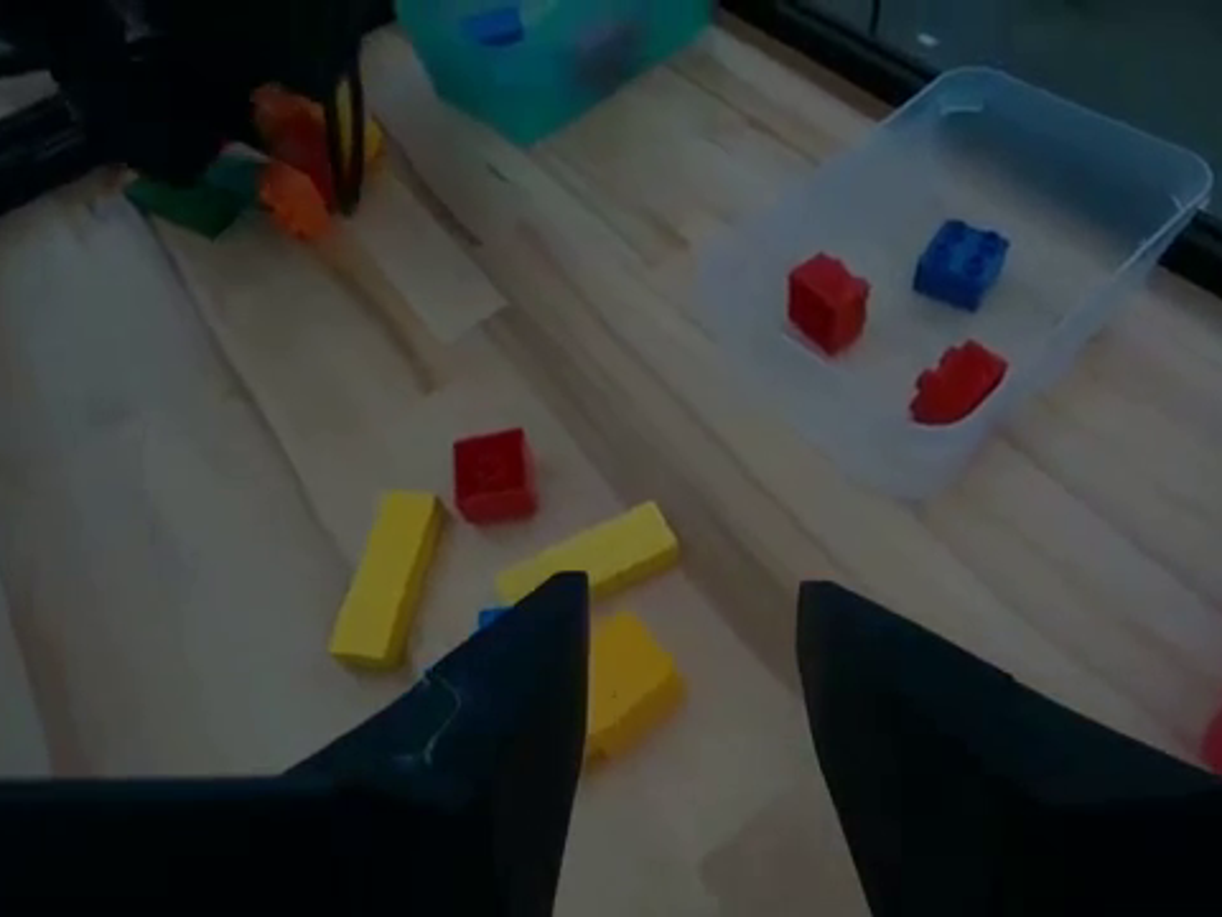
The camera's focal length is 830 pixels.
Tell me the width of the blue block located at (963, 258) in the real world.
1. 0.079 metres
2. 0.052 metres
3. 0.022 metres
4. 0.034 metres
4. 0.034 metres

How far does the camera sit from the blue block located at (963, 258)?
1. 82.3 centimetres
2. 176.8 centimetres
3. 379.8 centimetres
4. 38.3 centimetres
4. 38.3 centimetres

